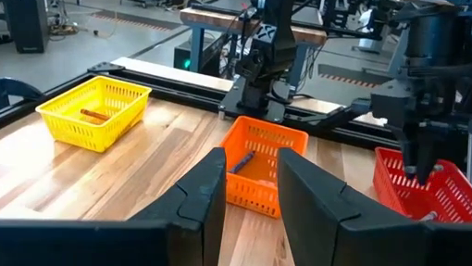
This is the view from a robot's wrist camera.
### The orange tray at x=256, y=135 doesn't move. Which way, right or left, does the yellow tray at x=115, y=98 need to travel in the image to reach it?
Right.

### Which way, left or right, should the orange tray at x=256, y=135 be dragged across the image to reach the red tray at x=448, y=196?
Right.

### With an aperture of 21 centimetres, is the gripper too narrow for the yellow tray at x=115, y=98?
No.

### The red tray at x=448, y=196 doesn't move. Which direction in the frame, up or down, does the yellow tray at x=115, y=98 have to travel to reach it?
Down.

